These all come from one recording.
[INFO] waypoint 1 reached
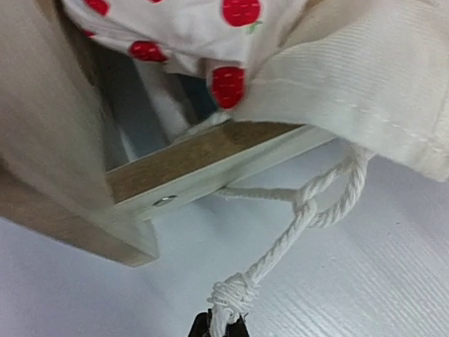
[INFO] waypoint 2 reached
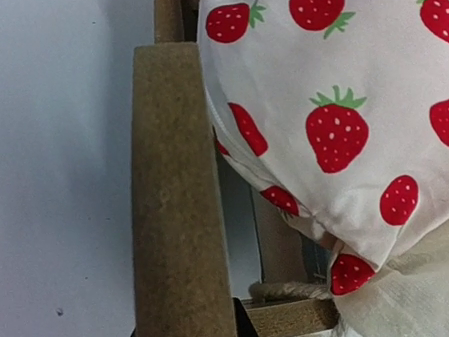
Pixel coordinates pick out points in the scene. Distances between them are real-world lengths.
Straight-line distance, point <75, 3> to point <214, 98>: 25.5cm.
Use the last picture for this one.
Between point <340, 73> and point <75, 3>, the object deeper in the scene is point <75, 3>.
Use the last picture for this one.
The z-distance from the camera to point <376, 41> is 8.4cm.
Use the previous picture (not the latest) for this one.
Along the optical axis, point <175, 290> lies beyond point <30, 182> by 11.9cm.
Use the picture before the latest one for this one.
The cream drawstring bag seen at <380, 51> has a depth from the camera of 8.6cm.
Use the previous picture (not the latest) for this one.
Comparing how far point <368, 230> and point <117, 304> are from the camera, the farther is point <368, 230>.
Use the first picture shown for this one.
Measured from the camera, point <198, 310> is 17.3cm away.
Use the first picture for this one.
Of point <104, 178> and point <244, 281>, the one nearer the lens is point <244, 281>.
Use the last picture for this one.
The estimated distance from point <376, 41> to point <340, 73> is 1.5cm.
